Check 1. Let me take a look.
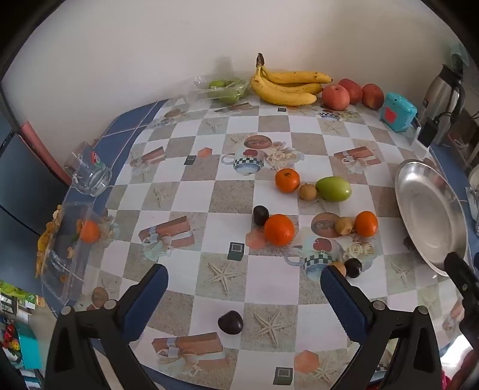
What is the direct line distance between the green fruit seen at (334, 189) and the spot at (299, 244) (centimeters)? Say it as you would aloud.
nine centimetres
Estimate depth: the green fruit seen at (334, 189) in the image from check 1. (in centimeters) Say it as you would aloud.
twenty-three centimetres
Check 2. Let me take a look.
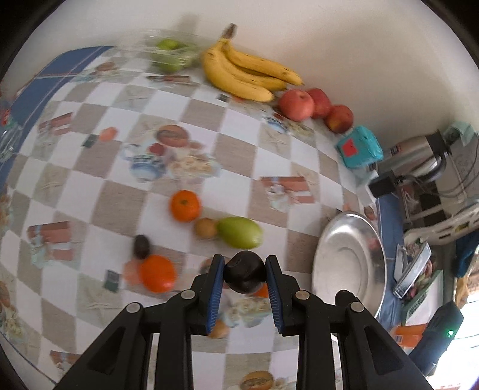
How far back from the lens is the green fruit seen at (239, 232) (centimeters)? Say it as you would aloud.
twenty centimetres
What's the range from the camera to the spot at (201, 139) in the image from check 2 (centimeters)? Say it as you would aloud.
twenty-six centimetres
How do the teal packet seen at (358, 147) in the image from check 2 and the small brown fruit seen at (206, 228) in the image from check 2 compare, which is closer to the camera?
the small brown fruit
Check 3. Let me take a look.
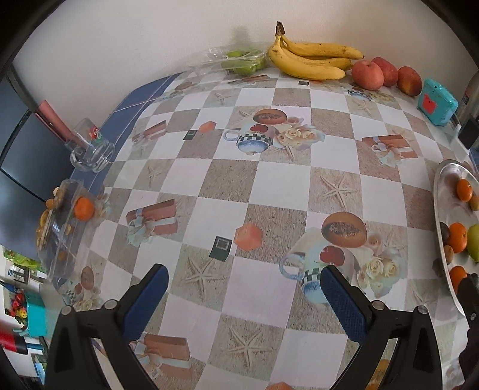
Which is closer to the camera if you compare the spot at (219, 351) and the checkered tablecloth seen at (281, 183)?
the spot at (219, 351)
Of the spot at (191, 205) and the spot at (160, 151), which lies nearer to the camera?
the spot at (191, 205)
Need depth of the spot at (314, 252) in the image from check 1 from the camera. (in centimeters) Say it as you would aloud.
twenty-three centimetres
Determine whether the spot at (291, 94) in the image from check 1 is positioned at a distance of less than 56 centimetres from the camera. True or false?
true
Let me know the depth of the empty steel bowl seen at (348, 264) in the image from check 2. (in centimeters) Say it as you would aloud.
thirty centimetres
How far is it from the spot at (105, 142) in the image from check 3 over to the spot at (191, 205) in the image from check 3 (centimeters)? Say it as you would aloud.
thirty centimetres
